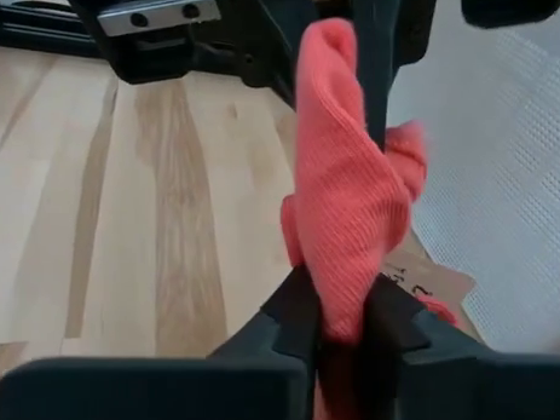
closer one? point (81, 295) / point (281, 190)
Point (81, 295).

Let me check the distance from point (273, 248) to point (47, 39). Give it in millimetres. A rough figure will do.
382 millimeters.

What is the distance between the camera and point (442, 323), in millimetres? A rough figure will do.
68 millimeters.

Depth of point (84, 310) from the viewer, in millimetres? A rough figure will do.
251 millimeters.

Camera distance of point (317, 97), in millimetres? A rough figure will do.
86 millimeters.

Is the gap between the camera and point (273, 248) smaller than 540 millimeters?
Yes.

